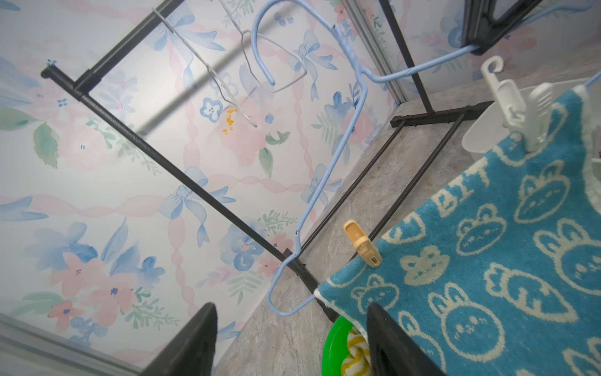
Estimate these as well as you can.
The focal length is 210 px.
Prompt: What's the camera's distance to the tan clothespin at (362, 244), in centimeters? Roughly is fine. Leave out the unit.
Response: 18

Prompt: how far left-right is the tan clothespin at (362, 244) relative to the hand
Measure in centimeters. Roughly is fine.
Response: 6 to the right

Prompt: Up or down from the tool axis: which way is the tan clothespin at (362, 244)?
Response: down

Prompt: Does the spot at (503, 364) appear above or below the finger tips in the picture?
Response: below

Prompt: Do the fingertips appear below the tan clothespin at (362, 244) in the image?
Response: yes

